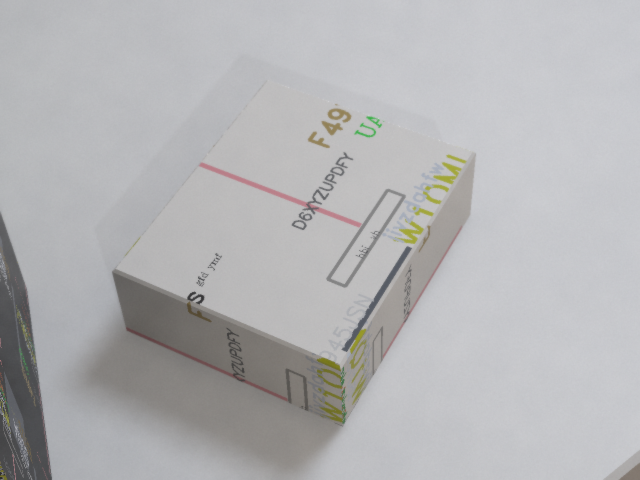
The distance between the lens and the box seen at column 298, row 248 is 33.3 cm.
The distance between the lens and the spot at pixel column 331, row 241 is 33.4 cm.
The distance between the lens and the spot at pixel column 287, row 371 is 32.3 cm.
